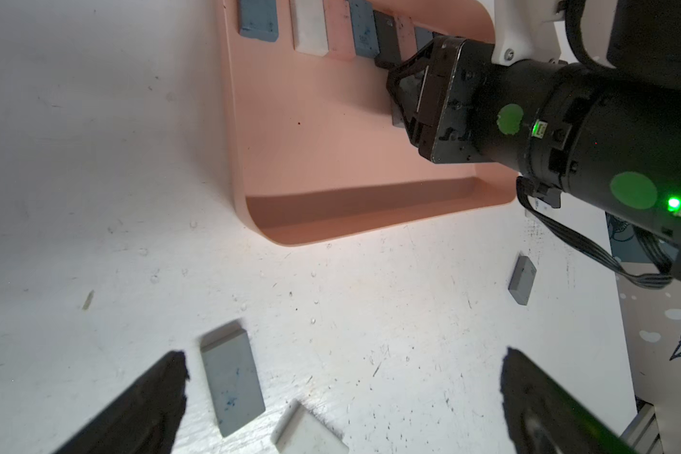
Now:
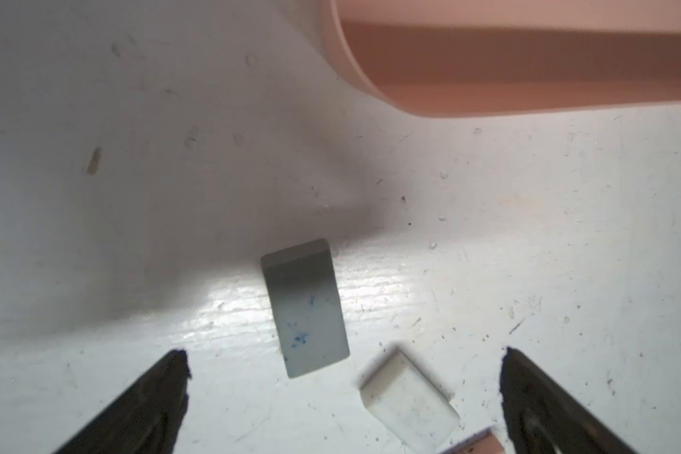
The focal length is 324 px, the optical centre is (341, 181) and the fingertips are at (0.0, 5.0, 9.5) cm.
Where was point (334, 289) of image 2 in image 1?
[252, 363]
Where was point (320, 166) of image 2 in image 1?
[237, 281]
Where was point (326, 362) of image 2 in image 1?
[250, 418]
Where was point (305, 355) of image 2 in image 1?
[234, 415]
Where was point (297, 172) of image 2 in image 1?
[222, 287]
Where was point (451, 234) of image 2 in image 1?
[323, 311]
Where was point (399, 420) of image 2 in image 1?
out of view
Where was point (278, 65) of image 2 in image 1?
[209, 225]
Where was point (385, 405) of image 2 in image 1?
[294, 446]
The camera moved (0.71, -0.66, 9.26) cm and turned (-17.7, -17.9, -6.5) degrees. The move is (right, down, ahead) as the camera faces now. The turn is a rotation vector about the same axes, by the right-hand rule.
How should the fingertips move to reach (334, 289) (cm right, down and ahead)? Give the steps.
Match in image 1: (252, 363)
Lens distortion: small, but non-square pixels can throw off triangulation
Estimated depth ≈ 12.0 cm
Right of the camera ≈ -0.3 cm
Down from the camera ≈ 3.7 cm
From the fingertips = (right, down, depth) - fingertips = (-0.3, 3.7, 12.0) - (0.0, 5.0, 9.5) = (-0.3, -1.3, 2.5) cm
Between the fingers? no
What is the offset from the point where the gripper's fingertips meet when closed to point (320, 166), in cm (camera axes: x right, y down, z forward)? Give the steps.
Match in image 1: (237, 281)
Lens distortion: small
Corrected for the turn = (237, 281) rotated by (17.7, 17.9, 6.5) degrees = (340, 169)
Shift in x = 340 - 320 = 20 px
Pixels from centre = 340 - 341 = -1 px
Depth = (focal length × move right - pixels from centre × move ahead) / shift = (324 × 0.71 - (-1) × 9.26) / 20 = (230.04 - (-9.26)) / 20 = 239.3 / 20 = 12.0 cm
Right of the camera = (x - centre x) × depth / focal length = (320 - 341) × 12.0 / 324 = -0.8 cm
Down from the camera = (y - centre y) × depth / focal length = (166 - 181) × 12.0 / 324 = -0.6 cm
From the fingertips = (right, down, depth) - fingertips = (-0.8, -0.6, 12.0) - (0.0, 5.0, 9.5) = (-0.8, -5.6, 2.5) cm
Between the fingers? no
